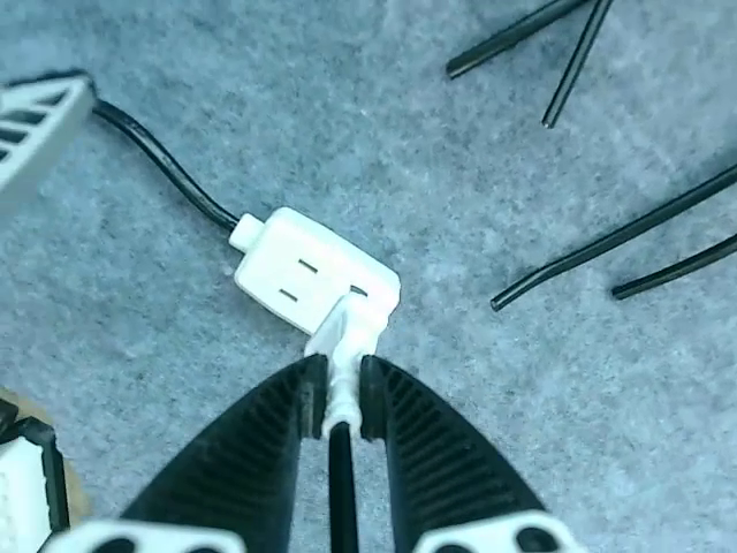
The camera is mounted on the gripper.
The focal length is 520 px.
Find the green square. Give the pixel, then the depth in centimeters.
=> No green square in view
please estimate depth for the outlet socket
In centimeters, please. A rough figure will do. Leave out the unit.
=> 17
